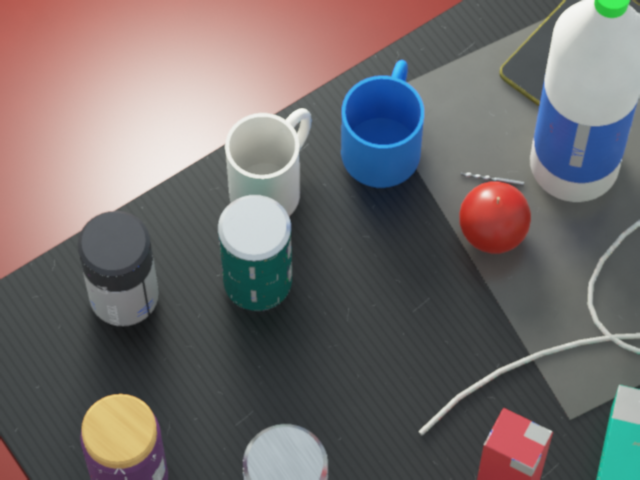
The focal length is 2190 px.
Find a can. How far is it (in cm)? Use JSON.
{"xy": [256, 252], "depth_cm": 198.2}
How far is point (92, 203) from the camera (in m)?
3.022
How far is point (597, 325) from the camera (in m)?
2.078
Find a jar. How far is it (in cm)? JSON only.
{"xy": [123, 441], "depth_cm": 189.1}
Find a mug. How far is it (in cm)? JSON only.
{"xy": [266, 155], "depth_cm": 213.9}
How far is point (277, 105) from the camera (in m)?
3.089
